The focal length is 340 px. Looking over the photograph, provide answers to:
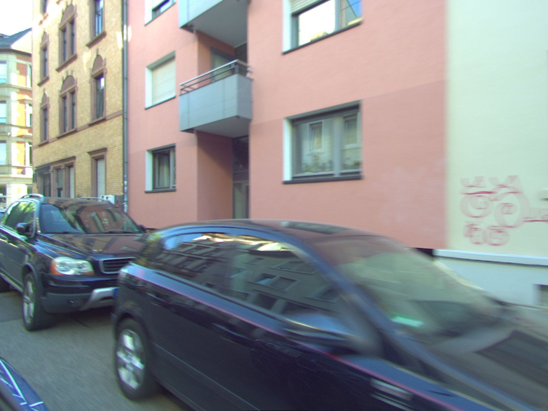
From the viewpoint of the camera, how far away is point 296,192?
23.3ft

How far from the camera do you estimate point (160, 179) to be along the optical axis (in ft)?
39.5

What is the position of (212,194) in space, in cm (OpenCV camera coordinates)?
(-174, -31, 980)

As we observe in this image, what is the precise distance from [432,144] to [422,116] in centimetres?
47

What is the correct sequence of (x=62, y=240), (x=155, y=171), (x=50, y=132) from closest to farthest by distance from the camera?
(x=62, y=240) → (x=155, y=171) → (x=50, y=132)

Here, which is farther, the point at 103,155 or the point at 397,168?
the point at 103,155

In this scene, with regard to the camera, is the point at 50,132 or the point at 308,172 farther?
the point at 50,132

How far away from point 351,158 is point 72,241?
5.00 metres

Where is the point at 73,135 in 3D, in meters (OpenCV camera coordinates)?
(-9.33, -3.16, 16.05)

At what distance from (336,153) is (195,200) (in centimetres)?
431

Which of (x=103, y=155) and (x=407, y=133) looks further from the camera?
(x=103, y=155)

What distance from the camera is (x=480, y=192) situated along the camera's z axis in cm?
488

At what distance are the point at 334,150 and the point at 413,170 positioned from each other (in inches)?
80.7

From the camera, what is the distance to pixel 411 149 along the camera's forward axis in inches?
217

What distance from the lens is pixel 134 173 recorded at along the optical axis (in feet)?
39.2

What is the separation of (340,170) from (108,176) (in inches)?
412

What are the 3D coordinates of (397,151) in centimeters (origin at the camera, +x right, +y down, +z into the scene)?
(205, -87, 562)

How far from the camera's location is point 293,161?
24.3 feet

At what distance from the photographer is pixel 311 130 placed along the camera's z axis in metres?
7.68

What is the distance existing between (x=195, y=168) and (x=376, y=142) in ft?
17.6

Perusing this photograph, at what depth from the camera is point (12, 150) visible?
3053 centimetres

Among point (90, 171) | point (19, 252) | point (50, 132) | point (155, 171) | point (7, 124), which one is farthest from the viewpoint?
point (7, 124)

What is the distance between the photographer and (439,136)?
16.9 ft
